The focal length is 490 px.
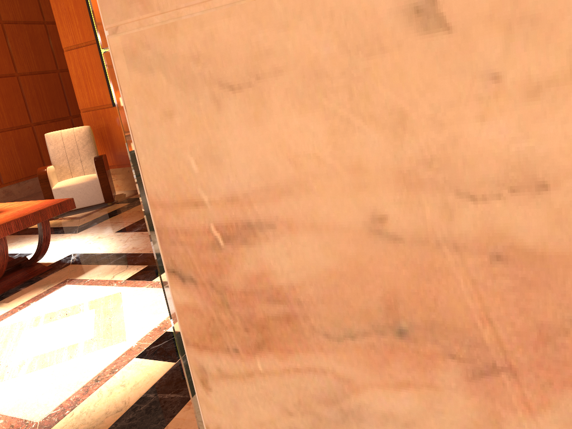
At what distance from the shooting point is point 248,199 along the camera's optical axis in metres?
0.27

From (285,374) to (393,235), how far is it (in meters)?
0.11

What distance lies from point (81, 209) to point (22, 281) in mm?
2439

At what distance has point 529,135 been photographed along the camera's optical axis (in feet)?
0.66

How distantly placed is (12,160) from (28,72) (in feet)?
4.86

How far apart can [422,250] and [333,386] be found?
10cm

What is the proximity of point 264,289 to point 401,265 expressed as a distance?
0.08 m

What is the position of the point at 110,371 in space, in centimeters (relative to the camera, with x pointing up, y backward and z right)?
(-80, -225, -80)

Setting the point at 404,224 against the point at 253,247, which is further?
the point at 253,247

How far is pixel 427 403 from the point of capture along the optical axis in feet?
0.84

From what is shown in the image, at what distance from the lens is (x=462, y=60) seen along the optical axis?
0.66ft

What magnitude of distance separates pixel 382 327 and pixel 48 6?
9695mm

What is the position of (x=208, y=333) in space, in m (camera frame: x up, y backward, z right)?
(-0.09, -0.31, -0.05)

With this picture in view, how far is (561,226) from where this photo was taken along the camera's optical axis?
0.67ft

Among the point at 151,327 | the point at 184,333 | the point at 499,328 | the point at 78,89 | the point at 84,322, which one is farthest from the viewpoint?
the point at 78,89

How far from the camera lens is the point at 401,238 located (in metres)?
0.24

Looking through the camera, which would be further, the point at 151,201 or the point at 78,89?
the point at 78,89

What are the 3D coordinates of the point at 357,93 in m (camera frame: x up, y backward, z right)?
(0.05, -0.23, 0.03)

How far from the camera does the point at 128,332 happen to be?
260 centimetres

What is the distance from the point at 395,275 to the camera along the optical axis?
0.24 meters

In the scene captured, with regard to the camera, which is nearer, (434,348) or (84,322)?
(434,348)

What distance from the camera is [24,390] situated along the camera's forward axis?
2226 mm

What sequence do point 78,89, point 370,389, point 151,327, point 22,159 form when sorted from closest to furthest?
point 370,389, point 151,327, point 78,89, point 22,159
